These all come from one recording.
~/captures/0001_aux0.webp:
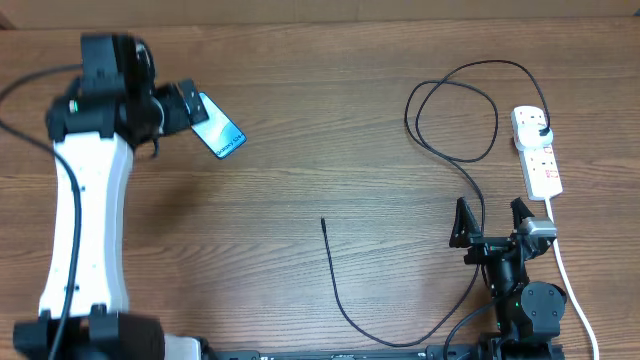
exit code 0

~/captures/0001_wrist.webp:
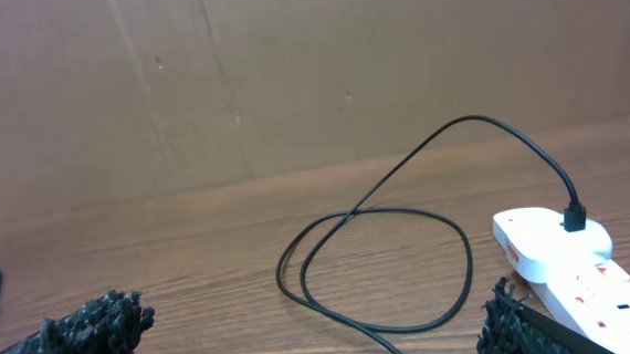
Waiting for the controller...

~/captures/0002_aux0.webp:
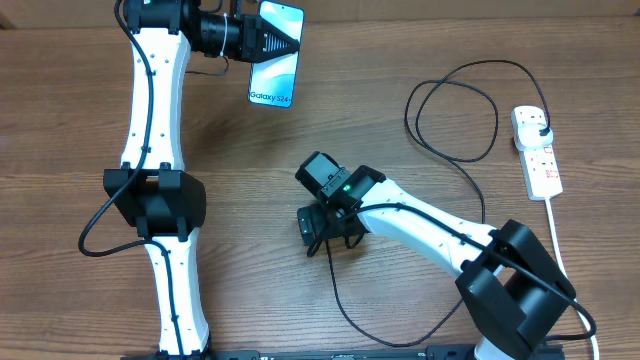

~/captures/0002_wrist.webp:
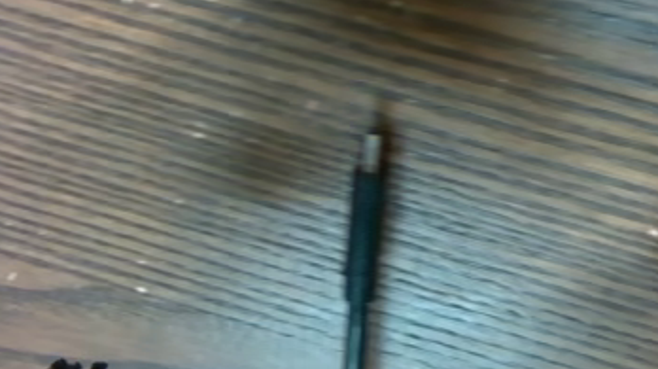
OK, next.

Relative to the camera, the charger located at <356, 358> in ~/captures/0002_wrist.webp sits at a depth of 0.140 m.
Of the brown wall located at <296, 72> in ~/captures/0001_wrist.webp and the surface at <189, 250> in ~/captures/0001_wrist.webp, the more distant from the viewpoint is the brown wall located at <296, 72> in ~/captures/0001_wrist.webp.
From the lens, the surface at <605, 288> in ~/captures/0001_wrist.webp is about 0.264 m away.
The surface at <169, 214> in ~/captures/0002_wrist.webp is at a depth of 0.140 m.
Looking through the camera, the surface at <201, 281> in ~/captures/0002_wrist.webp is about 0.143 m away.
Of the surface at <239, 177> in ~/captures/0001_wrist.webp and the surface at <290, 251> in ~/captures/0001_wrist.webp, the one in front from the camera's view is the surface at <290, 251> in ~/captures/0001_wrist.webp.
